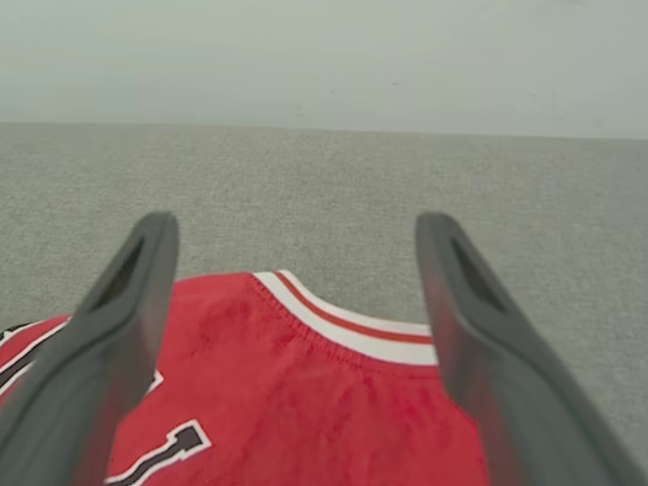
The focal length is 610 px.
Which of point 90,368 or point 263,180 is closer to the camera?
point 90,368

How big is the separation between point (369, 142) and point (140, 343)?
1.372ft

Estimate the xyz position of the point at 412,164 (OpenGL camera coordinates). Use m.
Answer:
(0.065, 0.059, -0.445)

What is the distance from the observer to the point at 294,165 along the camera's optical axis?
446 mm

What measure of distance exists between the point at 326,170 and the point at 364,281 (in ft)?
0.42

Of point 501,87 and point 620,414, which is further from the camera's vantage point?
point 501,87

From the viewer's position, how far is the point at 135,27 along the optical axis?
2.062 ft

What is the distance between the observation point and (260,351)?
0.23 meters

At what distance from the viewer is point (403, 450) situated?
0.22m

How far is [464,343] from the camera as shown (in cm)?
8.5

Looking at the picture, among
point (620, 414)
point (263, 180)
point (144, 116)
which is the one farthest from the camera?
point (144, 116)

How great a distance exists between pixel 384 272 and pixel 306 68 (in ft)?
1.19

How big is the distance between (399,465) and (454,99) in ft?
1.62

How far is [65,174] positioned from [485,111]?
43.1cm

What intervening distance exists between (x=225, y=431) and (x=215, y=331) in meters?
0.04

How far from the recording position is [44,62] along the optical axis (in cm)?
66.6

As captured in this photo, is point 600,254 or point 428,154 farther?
point 428,154

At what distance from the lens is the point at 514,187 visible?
41.7 cm

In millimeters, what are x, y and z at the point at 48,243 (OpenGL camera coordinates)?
(-172, 0, -366)

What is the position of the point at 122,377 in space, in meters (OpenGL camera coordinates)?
(-0.027, -0.018, -0.079)

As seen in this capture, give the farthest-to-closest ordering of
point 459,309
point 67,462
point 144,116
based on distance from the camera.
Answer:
point 144,116 > point 459,309 > point 67,462

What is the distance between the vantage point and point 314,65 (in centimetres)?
63.4

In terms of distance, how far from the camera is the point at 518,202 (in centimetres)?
40.1
